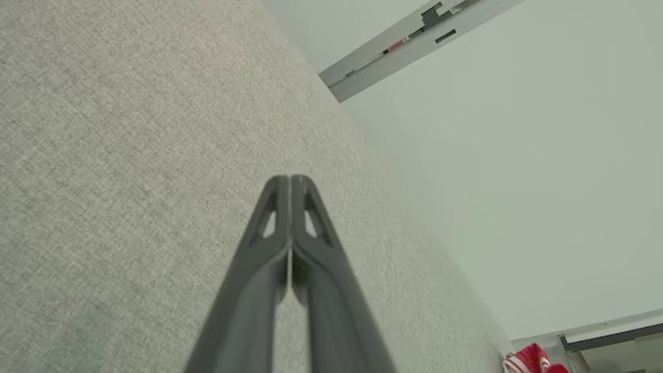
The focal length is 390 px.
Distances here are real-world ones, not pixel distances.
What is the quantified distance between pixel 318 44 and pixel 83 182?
60.9 centimetres

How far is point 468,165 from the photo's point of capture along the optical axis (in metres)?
0.847

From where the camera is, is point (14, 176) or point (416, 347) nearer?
point (14, 176)

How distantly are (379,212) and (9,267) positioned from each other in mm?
307

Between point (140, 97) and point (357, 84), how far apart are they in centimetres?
59.5

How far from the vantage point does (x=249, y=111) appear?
0.261 metres

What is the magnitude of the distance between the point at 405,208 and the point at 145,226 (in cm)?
34.8

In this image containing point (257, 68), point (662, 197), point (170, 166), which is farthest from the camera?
point (662, 197)

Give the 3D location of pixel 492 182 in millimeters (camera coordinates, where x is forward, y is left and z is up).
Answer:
(871, -336, 11)

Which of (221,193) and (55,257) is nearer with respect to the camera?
(55,257)

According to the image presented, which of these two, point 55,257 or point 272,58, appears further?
point 272,58

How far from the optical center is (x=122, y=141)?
16.7cm

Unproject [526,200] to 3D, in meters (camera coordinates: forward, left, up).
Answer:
(0.901, -0.418, -0.028)

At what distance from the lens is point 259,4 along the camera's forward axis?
359mm

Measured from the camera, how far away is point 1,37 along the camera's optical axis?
0.445 feet

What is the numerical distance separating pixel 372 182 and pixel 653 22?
0.589 meters

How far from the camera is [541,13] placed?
65.0 centimetres

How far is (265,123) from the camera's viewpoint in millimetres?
272

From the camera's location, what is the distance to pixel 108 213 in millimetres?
151

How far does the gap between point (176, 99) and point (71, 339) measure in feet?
0.426

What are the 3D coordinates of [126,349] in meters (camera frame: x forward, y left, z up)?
(0.141, 0.078, -0.063)

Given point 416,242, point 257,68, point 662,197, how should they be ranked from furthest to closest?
point 662,197 > point 416,242 > point 257,68

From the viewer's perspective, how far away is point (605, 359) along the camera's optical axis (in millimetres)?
3954
